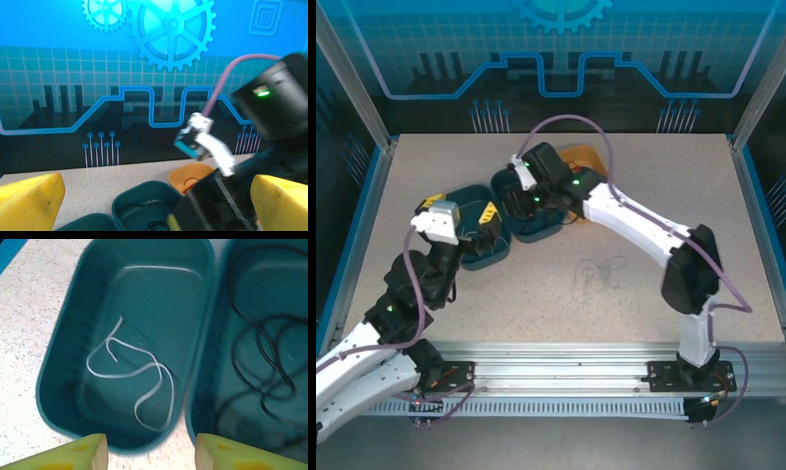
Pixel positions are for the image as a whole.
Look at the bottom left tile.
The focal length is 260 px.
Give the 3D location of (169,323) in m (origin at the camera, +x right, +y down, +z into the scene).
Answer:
(0.018, -0.038, 0.317)

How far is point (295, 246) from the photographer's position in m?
0.271

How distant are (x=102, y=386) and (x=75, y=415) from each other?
0.048 meters

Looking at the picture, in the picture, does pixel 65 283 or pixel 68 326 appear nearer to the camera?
pixel 68 326

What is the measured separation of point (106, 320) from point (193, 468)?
21.2 centimetres

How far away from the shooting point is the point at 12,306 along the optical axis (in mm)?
415

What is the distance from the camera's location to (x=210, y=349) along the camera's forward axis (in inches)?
9.97

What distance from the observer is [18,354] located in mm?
384

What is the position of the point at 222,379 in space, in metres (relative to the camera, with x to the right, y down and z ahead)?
(0.075, 0.028, 0.281)

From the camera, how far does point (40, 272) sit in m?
0.416

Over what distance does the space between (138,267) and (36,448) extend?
0.922 ft

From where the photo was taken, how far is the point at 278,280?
0.289 metres

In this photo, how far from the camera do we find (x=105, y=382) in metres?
0.323

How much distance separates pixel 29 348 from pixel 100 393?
0.147 metres

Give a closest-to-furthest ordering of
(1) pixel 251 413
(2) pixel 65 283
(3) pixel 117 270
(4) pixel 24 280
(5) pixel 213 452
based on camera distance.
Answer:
(5) pixel 213 452 → (1) pixel 251 413 → (3) pixel 117 270 → (2) pixel 65 283 → (4) pixel 24 280

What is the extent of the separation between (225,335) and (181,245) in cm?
11.6

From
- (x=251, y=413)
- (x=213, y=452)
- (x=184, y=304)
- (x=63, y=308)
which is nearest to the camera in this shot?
(x=213, y=452)

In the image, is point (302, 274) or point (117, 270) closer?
point (302, 274)

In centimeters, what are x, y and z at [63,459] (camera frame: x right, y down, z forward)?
(-2.6, 3.0, 7.1)

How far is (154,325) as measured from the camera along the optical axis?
32.3 centimetres

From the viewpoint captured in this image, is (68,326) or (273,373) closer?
(273,373)

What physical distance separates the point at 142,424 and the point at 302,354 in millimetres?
187

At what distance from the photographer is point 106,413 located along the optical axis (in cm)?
31.2
